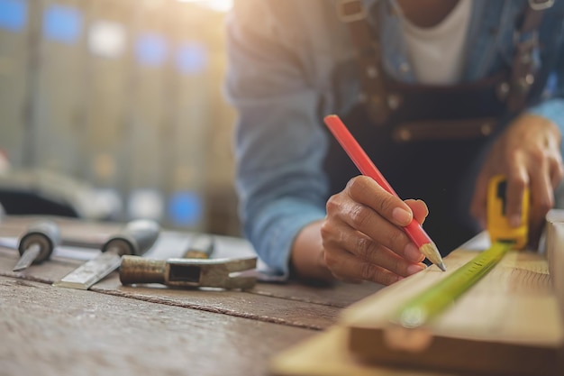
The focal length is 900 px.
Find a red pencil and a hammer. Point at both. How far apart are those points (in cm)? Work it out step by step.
Red pencil: pixel (384, 183), depth ~ 78.5 cm
Hammer: pixel (188, 271), depth ~ 84.6 cm
Difference in the image plane ~ 19.5 cm
Depth difference = 84.6 - 78.5 = 6.1 cm
Total distance = sqrt(difference in the image plane**2 + depth difference**2) = sqrt(19.5**2 + 6.1**2) = 20.4 cm
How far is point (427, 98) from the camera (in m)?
1.171
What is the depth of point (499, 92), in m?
1.163
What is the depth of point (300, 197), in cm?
112.2
